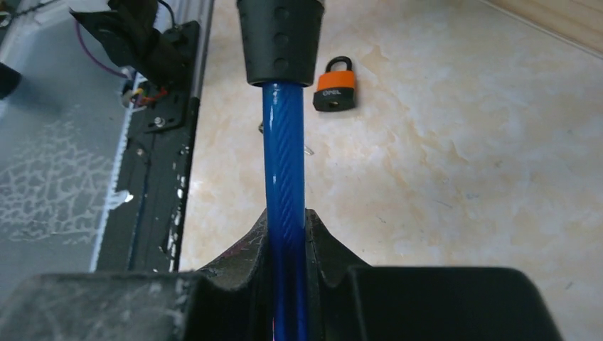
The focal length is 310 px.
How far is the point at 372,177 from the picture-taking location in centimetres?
30.9

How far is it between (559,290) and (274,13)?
0.281 m

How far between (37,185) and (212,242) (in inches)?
13.98

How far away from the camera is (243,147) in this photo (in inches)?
14.95

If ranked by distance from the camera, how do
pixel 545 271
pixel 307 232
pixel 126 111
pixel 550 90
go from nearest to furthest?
pixel 307 232
pixel 545 271
pixel 550 90
pixel 126 111

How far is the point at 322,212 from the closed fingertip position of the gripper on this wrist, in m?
0.168

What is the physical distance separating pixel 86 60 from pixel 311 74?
670 millimetres

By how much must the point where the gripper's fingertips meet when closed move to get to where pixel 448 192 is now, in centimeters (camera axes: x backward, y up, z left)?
(-13.0, 0.2, -13.7)

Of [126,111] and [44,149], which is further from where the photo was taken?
[44,149]

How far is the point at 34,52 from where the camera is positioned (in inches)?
26.26

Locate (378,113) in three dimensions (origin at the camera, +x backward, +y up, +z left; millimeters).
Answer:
(-333, 64, -83)

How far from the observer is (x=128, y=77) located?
50.8 centimetres

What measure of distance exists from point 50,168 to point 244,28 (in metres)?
0.565

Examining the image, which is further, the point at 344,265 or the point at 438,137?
the point at 438,137

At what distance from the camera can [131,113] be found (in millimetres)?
471

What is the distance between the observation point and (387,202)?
0.966ft

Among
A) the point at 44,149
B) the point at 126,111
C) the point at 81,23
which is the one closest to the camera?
the point at 81,23

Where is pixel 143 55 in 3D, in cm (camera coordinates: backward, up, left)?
(-39.9, 15.4, 20.7)

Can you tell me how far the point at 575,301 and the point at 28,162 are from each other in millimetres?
738

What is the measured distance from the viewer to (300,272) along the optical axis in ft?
0.333

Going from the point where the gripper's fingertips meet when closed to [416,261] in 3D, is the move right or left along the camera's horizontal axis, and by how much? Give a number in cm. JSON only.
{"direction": "right", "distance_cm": 10.4}

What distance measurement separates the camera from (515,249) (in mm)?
246

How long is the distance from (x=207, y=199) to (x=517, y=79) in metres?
0.352

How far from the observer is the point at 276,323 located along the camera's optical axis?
0.331ft

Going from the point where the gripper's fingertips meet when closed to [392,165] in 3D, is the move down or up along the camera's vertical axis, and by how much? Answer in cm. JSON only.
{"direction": "up", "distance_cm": 2.8}

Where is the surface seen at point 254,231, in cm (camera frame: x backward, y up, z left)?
(-11.1, -2.1, 1.7)
